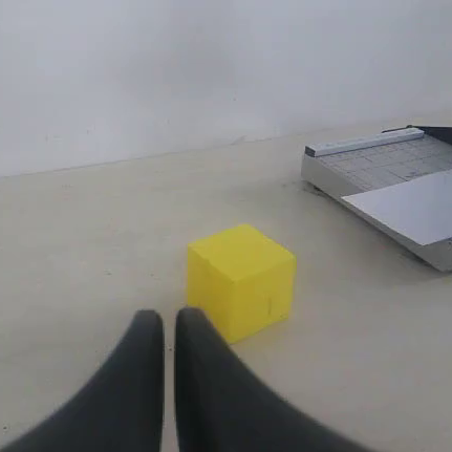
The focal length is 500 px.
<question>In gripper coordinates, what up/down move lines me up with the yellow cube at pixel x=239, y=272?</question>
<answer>down 8.8 centimeters</answer>
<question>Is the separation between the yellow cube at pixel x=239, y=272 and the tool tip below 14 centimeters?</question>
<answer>no</answer>
